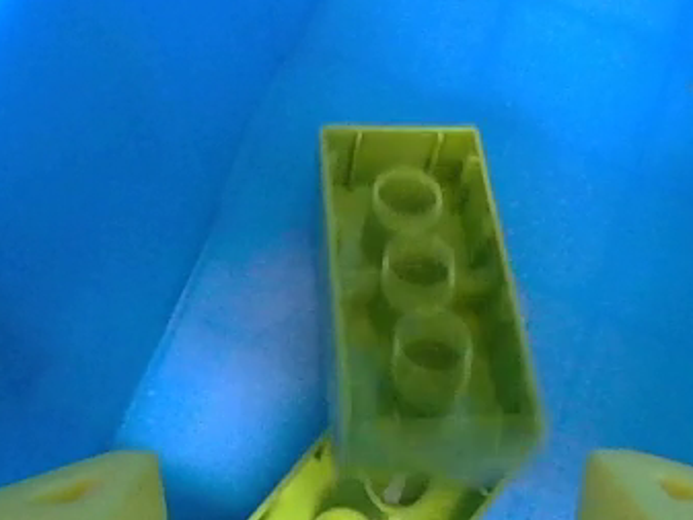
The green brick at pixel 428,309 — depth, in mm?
133 millimeters
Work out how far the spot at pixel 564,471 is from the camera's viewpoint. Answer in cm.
16.6 centimeters
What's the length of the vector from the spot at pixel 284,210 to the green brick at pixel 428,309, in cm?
5.2 centimeters
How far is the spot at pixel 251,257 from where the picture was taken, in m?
0.170 meters
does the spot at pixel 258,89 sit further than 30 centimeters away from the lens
no
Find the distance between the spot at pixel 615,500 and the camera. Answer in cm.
8.3 centimeters
